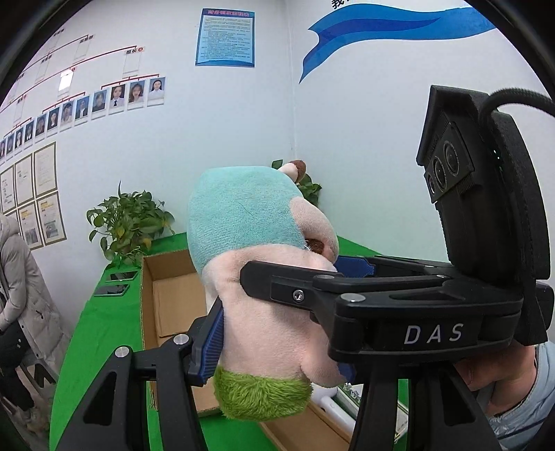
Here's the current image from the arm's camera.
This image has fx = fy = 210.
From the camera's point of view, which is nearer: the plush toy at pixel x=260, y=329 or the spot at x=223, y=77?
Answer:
plush toy at pixel x=260, y=329
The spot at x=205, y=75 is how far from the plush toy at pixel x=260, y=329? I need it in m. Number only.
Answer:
1.435
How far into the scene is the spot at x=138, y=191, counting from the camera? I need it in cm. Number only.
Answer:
104.5
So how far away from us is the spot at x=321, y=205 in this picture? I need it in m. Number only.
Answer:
1.204
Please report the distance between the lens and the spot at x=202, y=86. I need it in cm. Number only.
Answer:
98.9
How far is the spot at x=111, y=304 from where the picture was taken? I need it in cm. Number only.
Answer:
57.3
